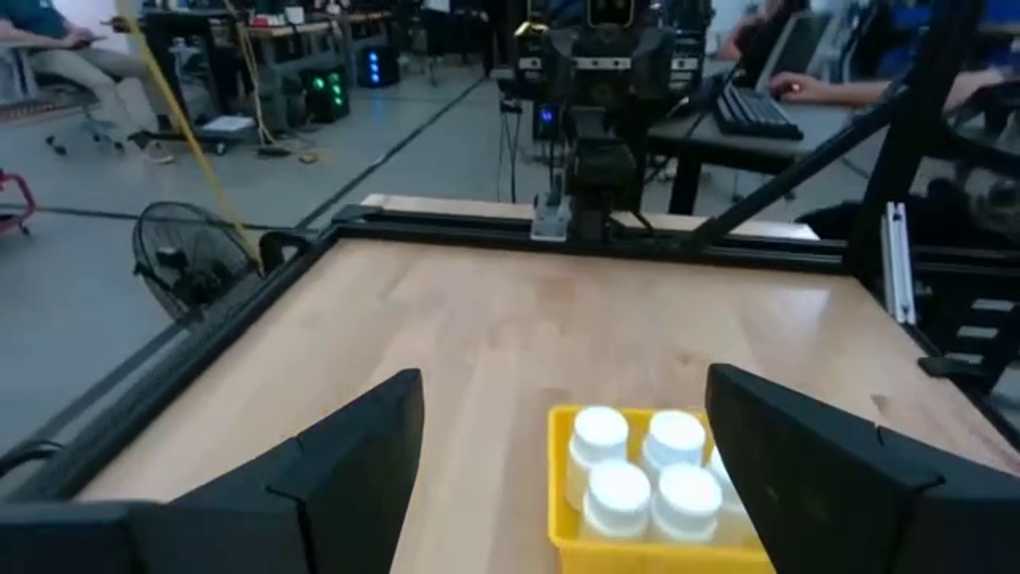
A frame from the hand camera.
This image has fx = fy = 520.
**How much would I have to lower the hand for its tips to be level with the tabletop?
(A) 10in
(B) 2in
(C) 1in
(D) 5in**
(A)

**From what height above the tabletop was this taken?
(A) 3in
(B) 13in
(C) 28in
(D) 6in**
(B)

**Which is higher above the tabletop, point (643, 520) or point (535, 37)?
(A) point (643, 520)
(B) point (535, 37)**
(B)

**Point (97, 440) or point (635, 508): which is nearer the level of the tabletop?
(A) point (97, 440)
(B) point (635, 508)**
(A)

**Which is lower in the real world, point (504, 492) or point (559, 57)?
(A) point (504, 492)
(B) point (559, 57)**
(A)

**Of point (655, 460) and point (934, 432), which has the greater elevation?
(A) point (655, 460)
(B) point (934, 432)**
(A)

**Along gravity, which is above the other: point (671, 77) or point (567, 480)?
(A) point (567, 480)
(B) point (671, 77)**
(B)

